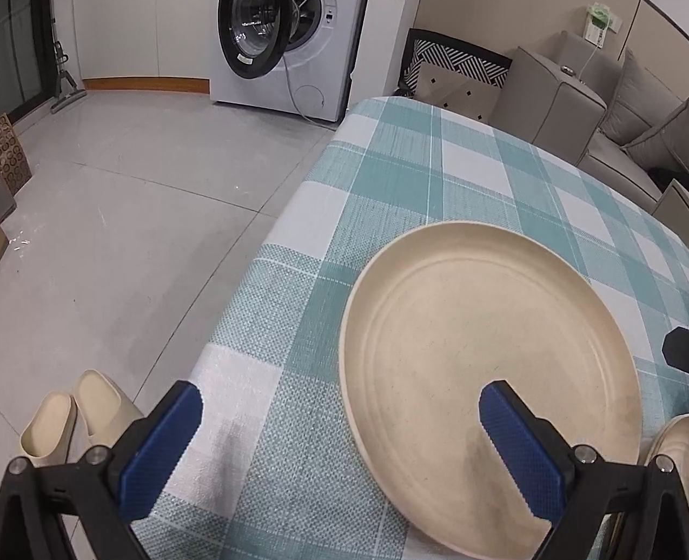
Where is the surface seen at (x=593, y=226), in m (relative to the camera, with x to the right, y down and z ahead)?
(0.287, -0.063, 0.301)

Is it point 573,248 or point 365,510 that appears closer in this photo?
point 365,510

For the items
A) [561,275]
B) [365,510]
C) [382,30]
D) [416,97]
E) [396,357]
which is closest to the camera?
[365,510]

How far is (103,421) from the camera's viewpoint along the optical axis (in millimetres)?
442

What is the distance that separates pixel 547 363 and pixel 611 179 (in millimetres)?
1064

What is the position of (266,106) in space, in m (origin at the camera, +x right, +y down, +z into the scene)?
(-0.328, -0.733, 1.241)

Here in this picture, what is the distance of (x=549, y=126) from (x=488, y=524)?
106.3 cm

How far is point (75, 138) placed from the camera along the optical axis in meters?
1.062

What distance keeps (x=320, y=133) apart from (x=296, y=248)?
1163 mm

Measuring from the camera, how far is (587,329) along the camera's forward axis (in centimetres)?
18.5

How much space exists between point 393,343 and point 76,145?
1623 millimetres

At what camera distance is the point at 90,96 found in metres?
1.365

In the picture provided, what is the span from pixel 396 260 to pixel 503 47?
1712 millimetres

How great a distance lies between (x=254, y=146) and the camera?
1.102 meters

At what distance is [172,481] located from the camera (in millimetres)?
109

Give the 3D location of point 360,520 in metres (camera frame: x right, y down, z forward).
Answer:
(0.007, 0.102, 0.114)

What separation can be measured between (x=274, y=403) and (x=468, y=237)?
154 millimetres

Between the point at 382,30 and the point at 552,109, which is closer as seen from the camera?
the point at 552,109

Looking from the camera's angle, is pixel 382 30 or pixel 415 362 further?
pixel 382 30

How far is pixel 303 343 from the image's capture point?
164 millimetres

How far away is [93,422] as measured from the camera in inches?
17.16

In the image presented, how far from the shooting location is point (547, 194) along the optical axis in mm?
318

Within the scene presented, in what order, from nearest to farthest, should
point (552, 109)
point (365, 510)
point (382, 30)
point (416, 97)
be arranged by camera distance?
1. point (365, 510)
2. point (552, 109)
3. point (382, 30)
4. point (416, 97)
